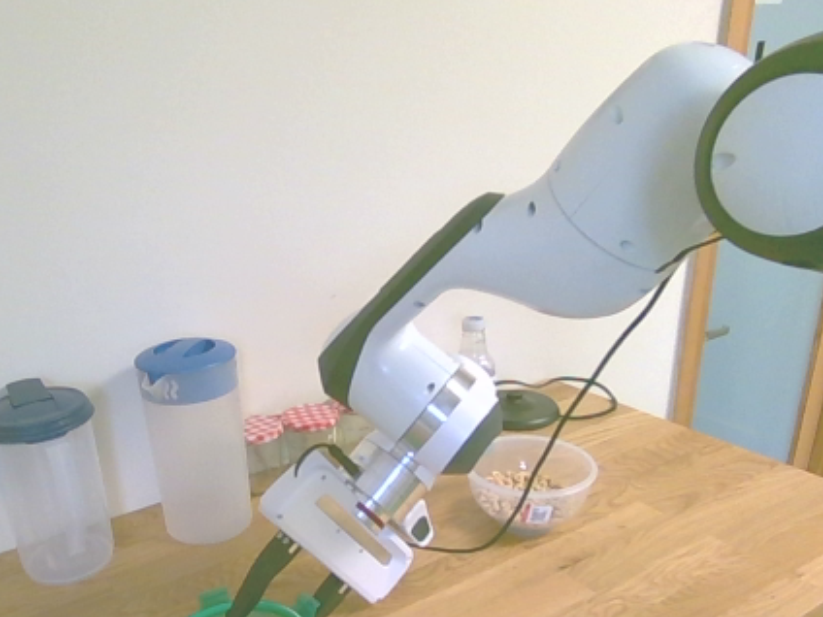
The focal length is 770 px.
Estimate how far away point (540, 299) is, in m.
0.541
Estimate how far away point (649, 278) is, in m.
0.504
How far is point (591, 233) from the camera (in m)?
0.488
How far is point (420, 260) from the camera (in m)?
0.601
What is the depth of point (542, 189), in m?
0.518
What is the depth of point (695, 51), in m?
0.440
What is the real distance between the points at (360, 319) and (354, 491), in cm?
18.1
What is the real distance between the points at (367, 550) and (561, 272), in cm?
37.9
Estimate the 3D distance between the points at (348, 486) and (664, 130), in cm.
42.1
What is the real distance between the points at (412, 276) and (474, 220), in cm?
7.1
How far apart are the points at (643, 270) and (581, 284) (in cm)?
3.9
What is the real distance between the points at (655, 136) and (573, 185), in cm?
5.7
